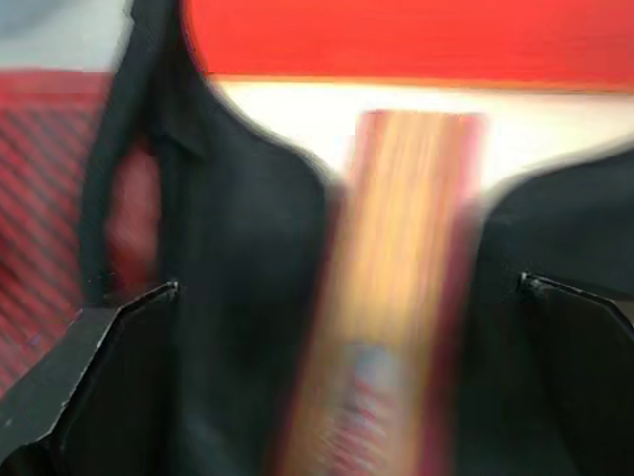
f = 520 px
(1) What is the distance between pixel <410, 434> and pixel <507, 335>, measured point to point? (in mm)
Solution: 26 mm
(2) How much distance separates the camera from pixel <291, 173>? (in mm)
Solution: 126 mm
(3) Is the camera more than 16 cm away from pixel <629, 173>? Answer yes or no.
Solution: no
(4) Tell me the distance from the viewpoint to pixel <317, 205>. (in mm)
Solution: 122 mm
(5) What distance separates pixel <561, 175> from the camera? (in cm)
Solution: 12 cm
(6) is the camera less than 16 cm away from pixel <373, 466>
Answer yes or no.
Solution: yes
